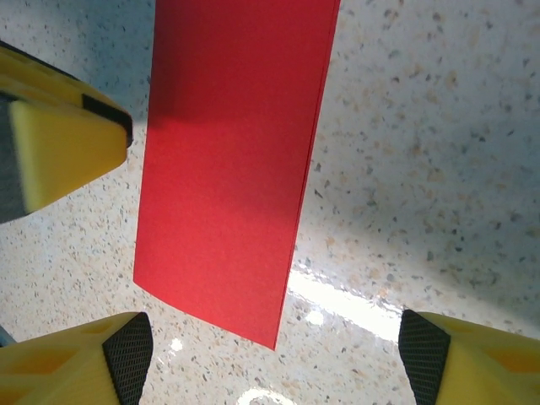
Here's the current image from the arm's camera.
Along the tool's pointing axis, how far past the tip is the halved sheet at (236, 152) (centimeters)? 7.4 cm
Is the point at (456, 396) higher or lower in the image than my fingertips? lower
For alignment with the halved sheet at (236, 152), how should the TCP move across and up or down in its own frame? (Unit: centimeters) 1.7 cm left / 2.8 cm up
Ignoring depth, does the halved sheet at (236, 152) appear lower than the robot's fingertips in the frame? no
